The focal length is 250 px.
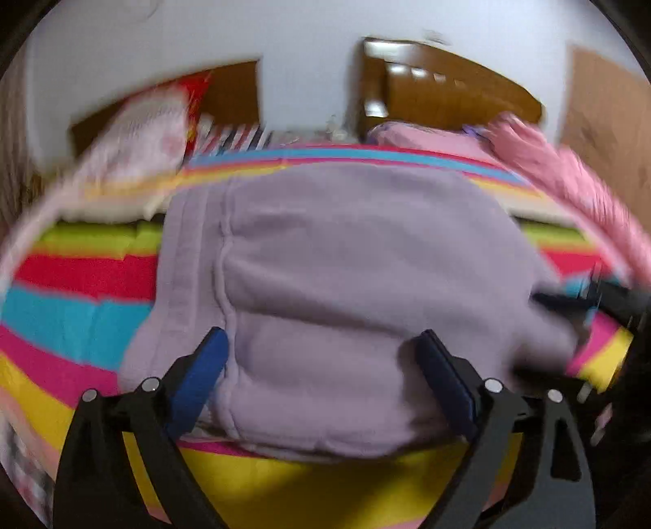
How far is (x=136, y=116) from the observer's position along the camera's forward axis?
32.10 inches

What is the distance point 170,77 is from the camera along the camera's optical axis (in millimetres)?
969

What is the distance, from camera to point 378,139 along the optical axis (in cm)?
117.8

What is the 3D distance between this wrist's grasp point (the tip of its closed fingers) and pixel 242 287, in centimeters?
5.1

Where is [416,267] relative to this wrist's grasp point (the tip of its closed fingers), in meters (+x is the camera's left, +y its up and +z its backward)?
(-0.056, 0.035, -0.015)

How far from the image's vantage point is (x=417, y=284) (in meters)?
0.136

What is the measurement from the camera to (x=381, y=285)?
134 millimetres

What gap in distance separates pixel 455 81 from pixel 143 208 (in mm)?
1826

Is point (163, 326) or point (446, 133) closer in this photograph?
point (163, 326)

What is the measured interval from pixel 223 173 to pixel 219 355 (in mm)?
369

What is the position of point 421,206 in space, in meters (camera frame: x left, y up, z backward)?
(-0.076, 0.048, -0.184)

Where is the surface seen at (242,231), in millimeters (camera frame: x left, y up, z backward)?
(54, 24, -160)

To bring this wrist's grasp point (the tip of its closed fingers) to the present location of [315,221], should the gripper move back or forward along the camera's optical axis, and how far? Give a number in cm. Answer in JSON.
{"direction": "forward", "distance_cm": 2.8}

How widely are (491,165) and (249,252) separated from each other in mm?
682

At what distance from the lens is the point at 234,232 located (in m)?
0.160

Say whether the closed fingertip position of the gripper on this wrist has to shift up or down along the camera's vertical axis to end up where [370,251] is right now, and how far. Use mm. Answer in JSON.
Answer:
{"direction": "up", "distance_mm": 44}

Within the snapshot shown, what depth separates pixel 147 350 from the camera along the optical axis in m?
0.109

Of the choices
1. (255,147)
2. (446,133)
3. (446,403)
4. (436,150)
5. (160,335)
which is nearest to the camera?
(446,403)

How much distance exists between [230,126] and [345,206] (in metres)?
1.503

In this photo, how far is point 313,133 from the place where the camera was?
1317 mm

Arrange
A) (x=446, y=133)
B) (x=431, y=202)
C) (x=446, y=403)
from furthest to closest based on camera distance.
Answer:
(x=446, y=133), (x=431, y=202), (x=446, y=403)

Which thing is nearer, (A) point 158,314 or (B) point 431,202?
(A) point 158,314

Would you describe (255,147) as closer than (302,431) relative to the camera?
No

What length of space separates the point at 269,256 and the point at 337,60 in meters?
1.593

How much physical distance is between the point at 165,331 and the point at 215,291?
39 millimetres

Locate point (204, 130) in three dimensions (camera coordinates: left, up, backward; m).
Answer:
(0.694, 0.792, -1.180)

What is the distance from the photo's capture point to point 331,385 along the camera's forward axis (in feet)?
0.343
